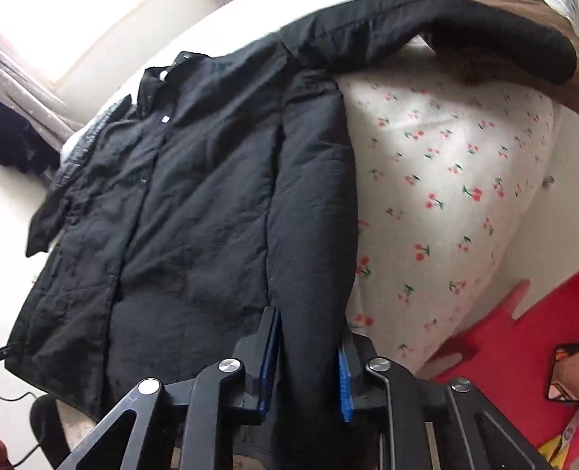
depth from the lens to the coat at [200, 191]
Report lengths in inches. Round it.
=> 11
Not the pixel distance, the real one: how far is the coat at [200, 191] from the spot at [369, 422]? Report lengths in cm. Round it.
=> 27
